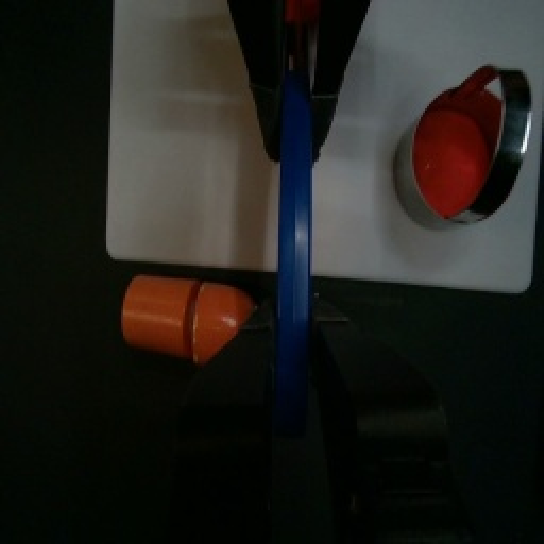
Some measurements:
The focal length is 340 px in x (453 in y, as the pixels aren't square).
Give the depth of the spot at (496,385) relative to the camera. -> 0.207m
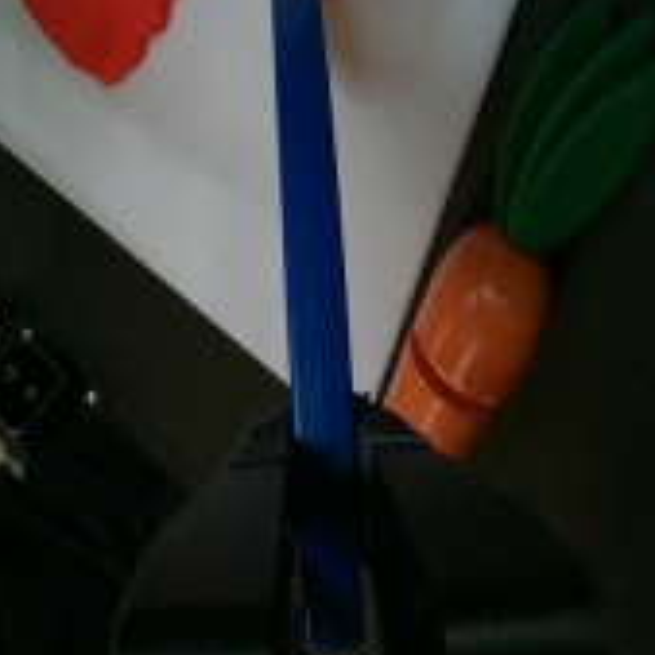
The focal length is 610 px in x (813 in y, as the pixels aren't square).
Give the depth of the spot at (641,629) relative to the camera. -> 0.243m
